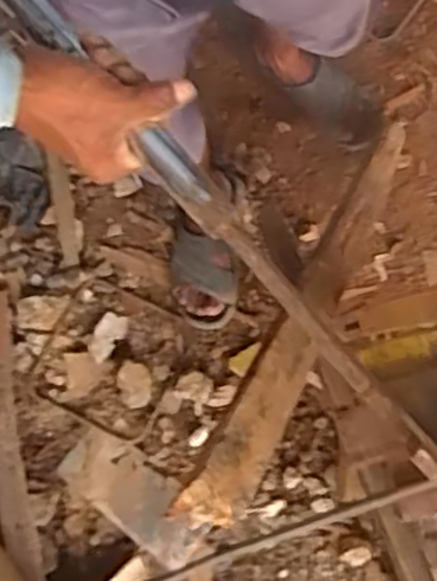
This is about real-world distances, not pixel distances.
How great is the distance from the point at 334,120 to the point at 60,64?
97.1 centimetres

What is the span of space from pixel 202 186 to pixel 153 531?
0.890 metres

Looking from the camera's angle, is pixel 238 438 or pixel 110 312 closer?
pixel 238 438

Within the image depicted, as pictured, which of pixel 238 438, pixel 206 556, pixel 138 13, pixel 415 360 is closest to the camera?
pixel 415 360

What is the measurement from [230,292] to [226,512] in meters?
0.581

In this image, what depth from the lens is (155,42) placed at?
72.2 centimetres

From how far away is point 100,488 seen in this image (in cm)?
129.5

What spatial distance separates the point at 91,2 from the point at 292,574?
911mm

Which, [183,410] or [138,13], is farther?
[183,410]

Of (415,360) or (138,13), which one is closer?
(415,360)

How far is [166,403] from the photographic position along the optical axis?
1.310 metres

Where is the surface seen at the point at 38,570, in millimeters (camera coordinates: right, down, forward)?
(-259, 404, 1252)

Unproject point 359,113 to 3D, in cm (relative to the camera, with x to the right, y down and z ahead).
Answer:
(25.3, -31.8, 137.5)

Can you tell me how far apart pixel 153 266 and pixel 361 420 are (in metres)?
0.895

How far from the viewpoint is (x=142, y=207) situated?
1.388 meters

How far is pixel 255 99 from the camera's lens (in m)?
1.425

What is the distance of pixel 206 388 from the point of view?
128.4cm

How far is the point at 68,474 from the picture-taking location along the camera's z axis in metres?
1.304

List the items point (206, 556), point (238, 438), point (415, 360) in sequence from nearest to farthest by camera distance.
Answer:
point (415, 360)
point (238, 438)
point (206, 556)

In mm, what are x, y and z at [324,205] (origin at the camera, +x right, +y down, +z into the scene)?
(184, -149, 1350)

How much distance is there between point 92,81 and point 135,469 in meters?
0.920

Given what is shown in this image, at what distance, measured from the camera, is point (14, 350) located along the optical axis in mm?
1337

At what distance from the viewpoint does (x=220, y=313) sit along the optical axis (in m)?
1.311
